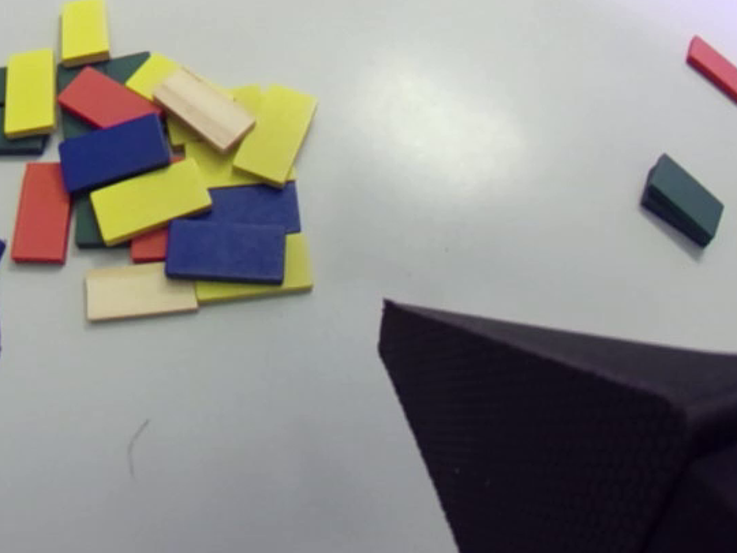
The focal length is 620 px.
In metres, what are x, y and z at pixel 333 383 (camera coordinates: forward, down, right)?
(0.220, 0.038, -0.011)

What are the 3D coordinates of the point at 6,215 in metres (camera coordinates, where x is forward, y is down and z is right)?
(0.214, -0.021, -0.142)

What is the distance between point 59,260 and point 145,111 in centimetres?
6.9

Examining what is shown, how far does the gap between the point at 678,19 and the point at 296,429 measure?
1.023 feet

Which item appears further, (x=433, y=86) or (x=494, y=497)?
(x=433, y=86)

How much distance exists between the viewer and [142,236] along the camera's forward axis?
0.217 m

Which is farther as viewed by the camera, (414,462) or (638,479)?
(414,462)

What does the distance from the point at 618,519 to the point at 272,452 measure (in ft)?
0.524

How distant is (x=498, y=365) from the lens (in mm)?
86

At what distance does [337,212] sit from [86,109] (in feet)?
0.359

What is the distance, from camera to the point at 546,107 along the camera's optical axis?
0.277 meters

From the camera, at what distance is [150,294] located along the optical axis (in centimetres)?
21.2

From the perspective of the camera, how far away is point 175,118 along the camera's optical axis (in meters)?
0.229

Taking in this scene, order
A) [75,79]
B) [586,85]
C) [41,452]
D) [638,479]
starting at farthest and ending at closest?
[586,85], [75,79], [41,452], [638,479]

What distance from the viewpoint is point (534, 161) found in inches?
10.44

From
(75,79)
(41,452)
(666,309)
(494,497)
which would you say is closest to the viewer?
(494,497)

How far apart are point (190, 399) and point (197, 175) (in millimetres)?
83

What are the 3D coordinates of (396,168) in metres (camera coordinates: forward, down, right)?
(0.252, -0.043, 0.012)

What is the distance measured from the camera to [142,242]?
21.7 cm

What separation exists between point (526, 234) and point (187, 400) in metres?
0.147

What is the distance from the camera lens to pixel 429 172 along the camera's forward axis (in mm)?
254

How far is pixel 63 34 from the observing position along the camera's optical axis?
0.778ft

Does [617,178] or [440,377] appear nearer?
[440,377]
